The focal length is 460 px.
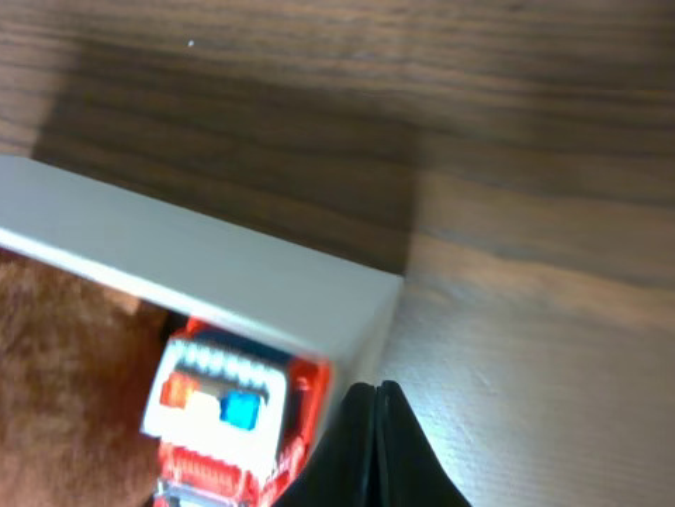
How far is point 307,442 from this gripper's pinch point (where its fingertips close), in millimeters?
45

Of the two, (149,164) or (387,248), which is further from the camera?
(149,164)

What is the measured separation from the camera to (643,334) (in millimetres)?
160

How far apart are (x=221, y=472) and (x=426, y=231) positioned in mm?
108

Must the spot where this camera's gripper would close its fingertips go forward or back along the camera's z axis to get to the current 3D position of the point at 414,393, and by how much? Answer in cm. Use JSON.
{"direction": "forward", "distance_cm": 8.9}

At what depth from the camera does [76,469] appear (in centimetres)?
14.6

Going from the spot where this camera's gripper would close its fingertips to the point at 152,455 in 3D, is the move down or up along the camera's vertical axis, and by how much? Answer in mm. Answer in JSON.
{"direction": "down", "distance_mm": 34}

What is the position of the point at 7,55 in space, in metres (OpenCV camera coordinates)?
(-0.150, -0.090, 0.217)

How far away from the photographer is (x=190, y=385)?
135 mm

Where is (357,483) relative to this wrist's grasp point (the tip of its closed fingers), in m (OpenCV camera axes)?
(-0.004, -0.005, -0.036)

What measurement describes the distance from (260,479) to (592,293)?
13.1 centimetres

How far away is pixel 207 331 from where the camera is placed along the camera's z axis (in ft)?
0.467

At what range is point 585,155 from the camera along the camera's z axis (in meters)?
0.160

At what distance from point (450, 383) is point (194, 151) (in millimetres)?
143

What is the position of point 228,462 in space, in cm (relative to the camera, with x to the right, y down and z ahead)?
(-3.1, 6.1, 13.5)

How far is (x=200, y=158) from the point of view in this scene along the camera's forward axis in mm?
197

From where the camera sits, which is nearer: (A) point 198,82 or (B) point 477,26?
(B) point 477,26

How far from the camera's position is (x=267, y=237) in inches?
7.49

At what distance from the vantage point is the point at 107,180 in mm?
209

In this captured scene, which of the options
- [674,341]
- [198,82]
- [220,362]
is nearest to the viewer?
[220,362]

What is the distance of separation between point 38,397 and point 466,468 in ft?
0.502

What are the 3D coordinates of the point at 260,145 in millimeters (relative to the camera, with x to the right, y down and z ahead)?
(-31, -44, 190)

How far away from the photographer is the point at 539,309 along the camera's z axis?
168 millimetres

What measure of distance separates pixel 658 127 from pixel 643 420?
4.24 inches

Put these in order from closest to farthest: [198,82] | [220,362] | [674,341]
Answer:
[220,362] < [674,341] < [198,82]

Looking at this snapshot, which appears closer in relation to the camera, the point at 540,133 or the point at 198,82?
the point at 540,133

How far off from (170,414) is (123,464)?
1.29 inches
